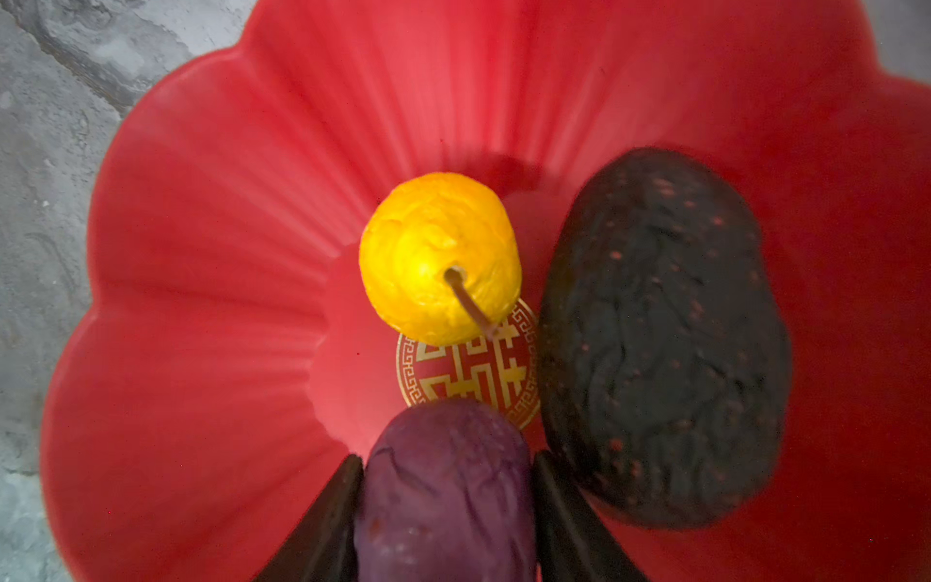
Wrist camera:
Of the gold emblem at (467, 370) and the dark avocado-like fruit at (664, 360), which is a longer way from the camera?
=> Of the gold emblem at (467, 370) and the dark avocado-like fruit at (664, 360), the one with the larger depth is the gold emblem.
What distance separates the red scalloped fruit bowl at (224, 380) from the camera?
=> Along the camera's viewing axis, the red scalloped fruit bowl at (224, 380) is 12.5 centimetres out.
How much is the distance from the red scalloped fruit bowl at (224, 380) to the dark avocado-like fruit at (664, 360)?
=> A string stretched from the red scalloped fruit bowl at (224, 380) to the dark avocado-like fruit at (664, 360) would measure 14.3 centimetres.
